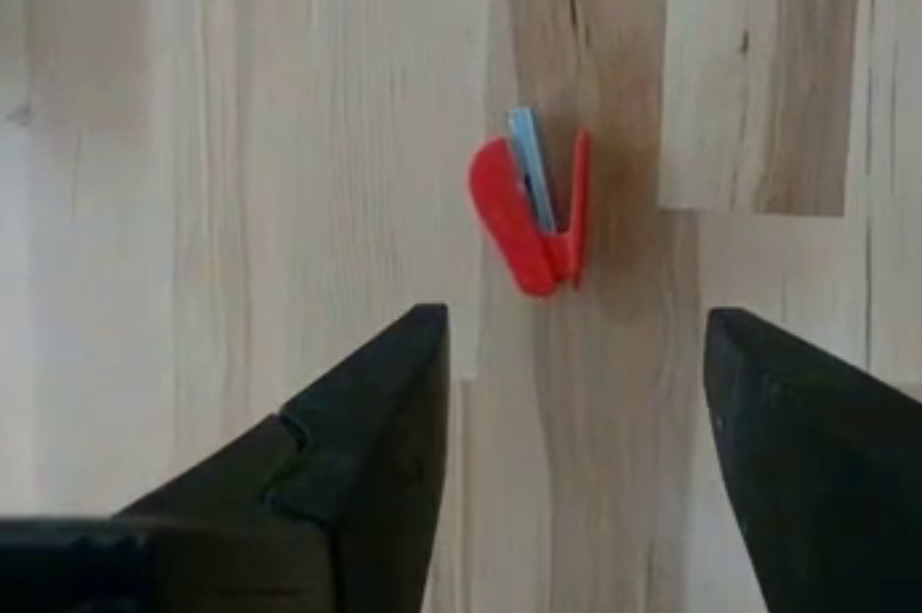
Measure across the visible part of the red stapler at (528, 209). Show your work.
Actual size ≈ 4.3 cm
Opposite edges: (528, 110), (528, 294)
Apparent size = 294 - 110 = 184 px
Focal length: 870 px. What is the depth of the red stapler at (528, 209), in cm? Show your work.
Distance from the camera = focal length * actual size / apparent size = 870 * 4.3 / 184 = 20.3 cm
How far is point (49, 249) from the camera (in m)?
0.246
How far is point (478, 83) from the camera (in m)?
0.219
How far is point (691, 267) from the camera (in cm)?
21.3
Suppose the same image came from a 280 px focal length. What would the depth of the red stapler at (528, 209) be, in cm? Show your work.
Distance from the camera = focal length * actual size / apparent size = 280 * 4.3 / 184 = 6.5 cm
